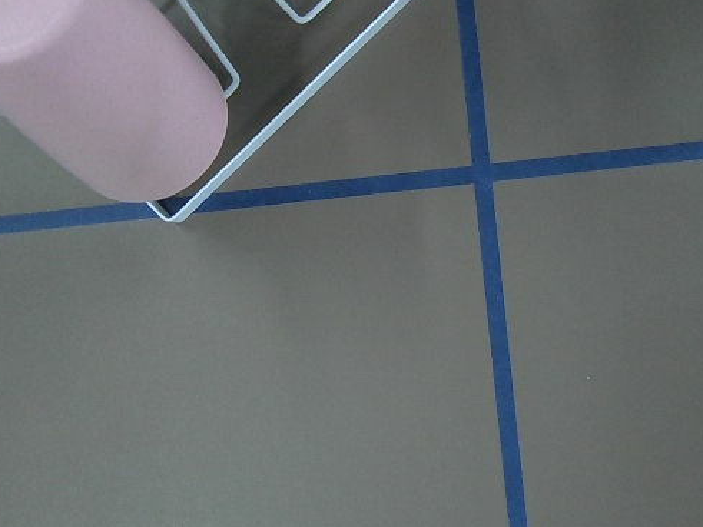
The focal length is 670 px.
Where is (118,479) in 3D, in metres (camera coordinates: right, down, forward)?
(-0.128, 0.118, 0.377)

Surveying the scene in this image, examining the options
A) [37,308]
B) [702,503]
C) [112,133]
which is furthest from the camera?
[37,308]

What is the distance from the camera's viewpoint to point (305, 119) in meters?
0.37

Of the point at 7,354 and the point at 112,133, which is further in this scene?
the point at 7,354

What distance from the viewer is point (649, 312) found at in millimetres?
348

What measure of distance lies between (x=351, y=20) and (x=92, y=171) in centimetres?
16.7

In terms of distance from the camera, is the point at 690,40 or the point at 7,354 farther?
the point at 7,354

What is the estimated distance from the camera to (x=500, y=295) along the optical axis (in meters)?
0.36

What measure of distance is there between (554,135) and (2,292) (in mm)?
319

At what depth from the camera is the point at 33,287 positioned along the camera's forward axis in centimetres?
38.4

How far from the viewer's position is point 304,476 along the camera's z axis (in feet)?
1.20

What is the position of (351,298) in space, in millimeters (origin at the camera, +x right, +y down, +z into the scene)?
(0, 19, 365)

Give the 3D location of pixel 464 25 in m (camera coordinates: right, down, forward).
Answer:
(0.062, -0.131, 0.360)

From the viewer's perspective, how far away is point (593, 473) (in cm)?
35.0

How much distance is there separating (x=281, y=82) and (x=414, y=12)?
0.272ft

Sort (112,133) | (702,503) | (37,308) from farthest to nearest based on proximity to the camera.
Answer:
(37,308) > (702,503) > (112,133)

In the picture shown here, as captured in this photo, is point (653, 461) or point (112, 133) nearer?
point (112, 133)

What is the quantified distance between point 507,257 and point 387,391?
0.10 metres

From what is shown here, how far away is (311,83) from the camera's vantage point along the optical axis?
1.193ft

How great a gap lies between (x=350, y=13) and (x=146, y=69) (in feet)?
0.49

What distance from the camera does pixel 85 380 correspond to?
380 mm

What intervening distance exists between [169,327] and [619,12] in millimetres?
300

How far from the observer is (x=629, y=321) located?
349 mm
